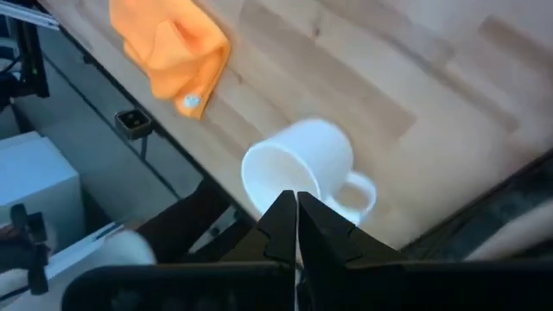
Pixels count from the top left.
Input: If we only count the gripper's forward direction, how far is the white mug near [300, 161] from the fingertips? In millimetres, please. Say it as you would aloud.
Output: one hundred sixteen millimetres
